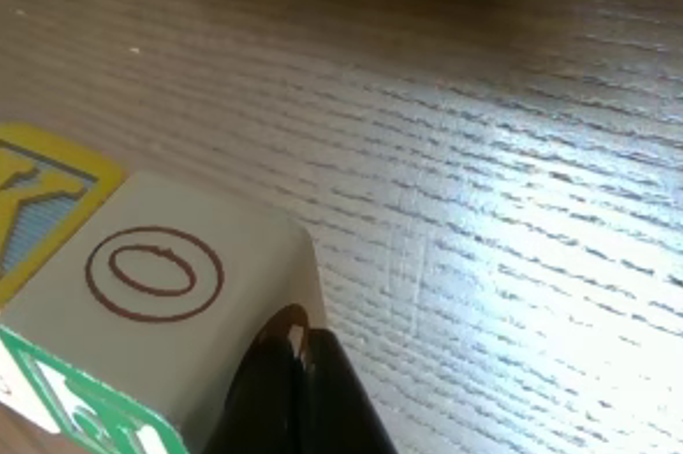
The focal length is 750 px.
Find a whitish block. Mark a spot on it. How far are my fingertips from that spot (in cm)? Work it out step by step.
Where the fingertips would meet: at (278, 395), depth: about 9.5 cm
Whitish block: at (135, 318), depth: about 9.2 cm
Ahead = object depth - fingertip depth = 9.2 - 9.5 = -0.3 cm
Right of the fingertips: about -1.8 cm
Down from the fingertips: about -1.0 cm
Total distance = sqrt(ahead^2 + right^2 + down^2) = sqrt((-0.3)^2 + (-1.8)^2 + (-1.0)^2) = 2.1 cm
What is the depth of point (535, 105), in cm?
13.7
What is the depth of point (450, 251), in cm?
15.7
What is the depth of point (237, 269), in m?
0.10
